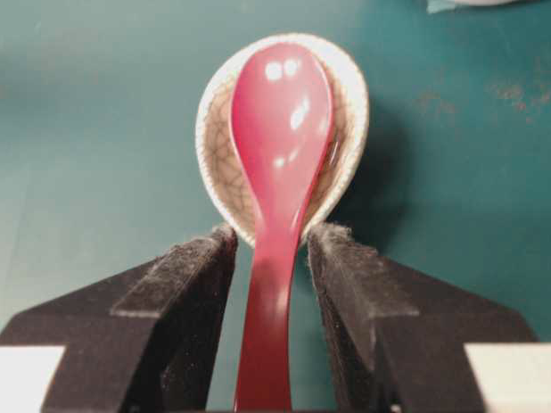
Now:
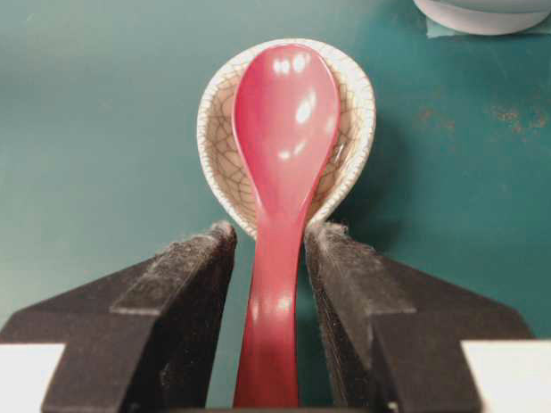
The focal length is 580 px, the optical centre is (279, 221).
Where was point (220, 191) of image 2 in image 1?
[220, 201]
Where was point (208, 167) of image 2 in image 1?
[208, 177]
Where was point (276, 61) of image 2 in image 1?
[269, 65]
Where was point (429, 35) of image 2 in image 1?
[429, 9]
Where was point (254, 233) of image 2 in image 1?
[253, 241]
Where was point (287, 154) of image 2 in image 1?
[283, 159]
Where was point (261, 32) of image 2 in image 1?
[261, 21]
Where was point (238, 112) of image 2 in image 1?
[234, 119]
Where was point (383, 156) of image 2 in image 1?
[384, 144]
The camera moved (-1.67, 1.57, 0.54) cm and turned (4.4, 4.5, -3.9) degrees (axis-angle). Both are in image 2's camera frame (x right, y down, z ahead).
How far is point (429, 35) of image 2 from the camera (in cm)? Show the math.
In image 1: (429, 9)
Lens distortion: small
Without the rotation = (429, 9) rotated by (-4.4, -4.5, 3.9) degrees = (390, 70)
Shift in x = 390 − 429 = -39 px
Pixels from centre = 390 − 279 = 111 px
Depth = (focal length × move right − pixels from centre × move ahead) ÷ shift = (580 × (-1.67) − 111 × 0.54) ÷ (-39) = (-968.6 − 59.94) ÷ (-39) = -1028.54 ÷ (-39) = 26.4 cm
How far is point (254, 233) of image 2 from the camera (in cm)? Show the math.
In image 1: (253, 241)
Lens distortion: small
Without the rotation = (253, 241) rotated by (-4.4, -4.5, 3.9) degrees = (204, 283)
Shift in x = 204 − 254 = -50 px
Pixels from centre = 204 − 279 = -75 px
Depth = (focal length × move right − pixels from centre × move ahead) ÷ shift = (580 × (-1.67) − (-75) × 0.54) ÷ (-50) = (-968.6 − (-40.5)) ÷ (-50) = -928.1 ÷ (-50) = 18.6 cm
